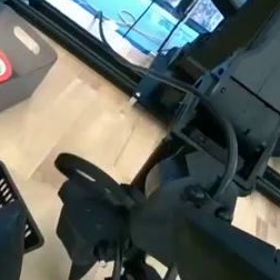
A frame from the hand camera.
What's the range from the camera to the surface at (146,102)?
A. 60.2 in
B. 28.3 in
B.
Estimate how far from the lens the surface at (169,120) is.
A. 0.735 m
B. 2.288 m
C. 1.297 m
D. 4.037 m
A.
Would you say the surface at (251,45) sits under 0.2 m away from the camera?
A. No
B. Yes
A.
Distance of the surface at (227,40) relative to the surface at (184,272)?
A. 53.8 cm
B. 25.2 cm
A.
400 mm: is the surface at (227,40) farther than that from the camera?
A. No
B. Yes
B.
